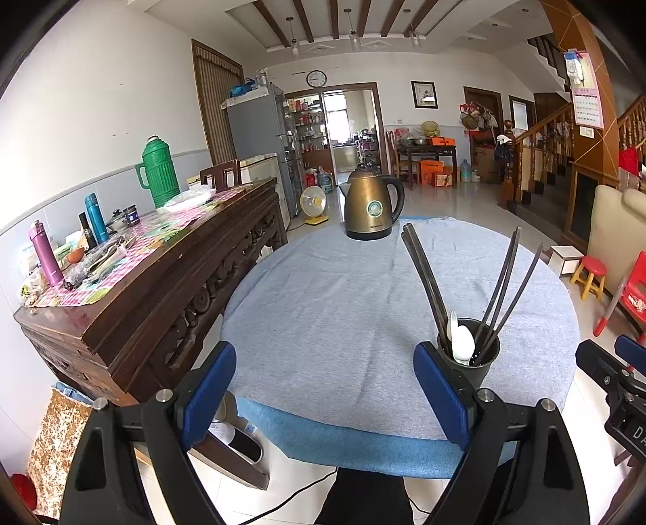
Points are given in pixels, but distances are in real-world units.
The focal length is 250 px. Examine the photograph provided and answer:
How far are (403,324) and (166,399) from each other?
0.416 metres

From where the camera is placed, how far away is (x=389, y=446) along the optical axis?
24.3 cm

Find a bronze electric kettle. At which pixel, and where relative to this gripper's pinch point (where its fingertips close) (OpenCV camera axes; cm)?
[372,206], offset (15.1, -24.9, 58.8)

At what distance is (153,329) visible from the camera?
1.100ft

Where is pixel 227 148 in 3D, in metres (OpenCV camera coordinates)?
(-1.124, -1.538, 2.527)

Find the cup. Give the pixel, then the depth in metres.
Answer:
(470,355), 0.223 metres

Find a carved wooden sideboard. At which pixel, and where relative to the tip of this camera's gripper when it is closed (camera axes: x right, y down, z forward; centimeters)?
(154,283), offset (-28.2, -2.5, 21.8)

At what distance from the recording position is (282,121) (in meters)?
2.732

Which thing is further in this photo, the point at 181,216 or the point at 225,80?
the point at 225,80

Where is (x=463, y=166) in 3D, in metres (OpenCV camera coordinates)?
(2.740, -2.137, 3.885)

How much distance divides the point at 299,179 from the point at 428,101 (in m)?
3.002

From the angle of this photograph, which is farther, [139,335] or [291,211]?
[291,211]

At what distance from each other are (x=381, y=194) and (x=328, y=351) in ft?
1.714

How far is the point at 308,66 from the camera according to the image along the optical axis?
3.314 metres

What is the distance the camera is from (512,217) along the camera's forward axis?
2.298 metres

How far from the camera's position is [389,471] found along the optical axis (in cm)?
21.2

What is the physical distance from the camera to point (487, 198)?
2998 millimetres

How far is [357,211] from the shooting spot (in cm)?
73.7

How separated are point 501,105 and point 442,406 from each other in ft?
19.776

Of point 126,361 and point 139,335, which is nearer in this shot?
point 126,361
